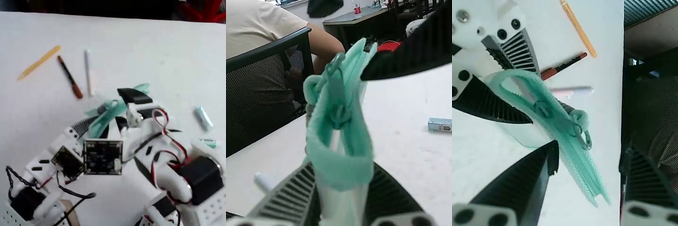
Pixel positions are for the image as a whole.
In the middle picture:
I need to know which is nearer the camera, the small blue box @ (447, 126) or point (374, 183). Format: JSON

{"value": "point (374, 183)"}

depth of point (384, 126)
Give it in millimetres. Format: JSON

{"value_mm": 388}

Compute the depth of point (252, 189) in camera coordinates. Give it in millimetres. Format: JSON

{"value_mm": 368}

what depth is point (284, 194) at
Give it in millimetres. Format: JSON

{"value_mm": 98}

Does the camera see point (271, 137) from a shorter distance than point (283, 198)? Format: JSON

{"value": false}

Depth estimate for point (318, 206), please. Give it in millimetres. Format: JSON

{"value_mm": 103}

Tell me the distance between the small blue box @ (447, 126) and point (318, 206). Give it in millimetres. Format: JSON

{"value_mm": 287}

